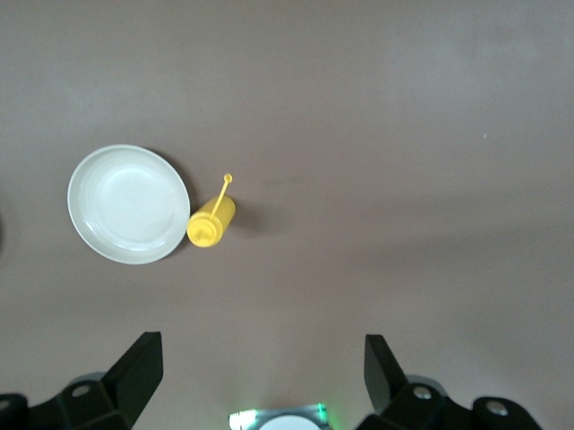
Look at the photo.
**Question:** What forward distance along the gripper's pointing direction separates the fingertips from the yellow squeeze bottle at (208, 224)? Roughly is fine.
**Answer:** 29 centimetres

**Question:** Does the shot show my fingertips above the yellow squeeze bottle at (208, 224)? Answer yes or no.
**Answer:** No

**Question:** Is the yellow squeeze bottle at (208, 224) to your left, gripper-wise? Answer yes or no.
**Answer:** Yes

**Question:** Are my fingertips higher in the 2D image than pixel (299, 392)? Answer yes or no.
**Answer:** Yes

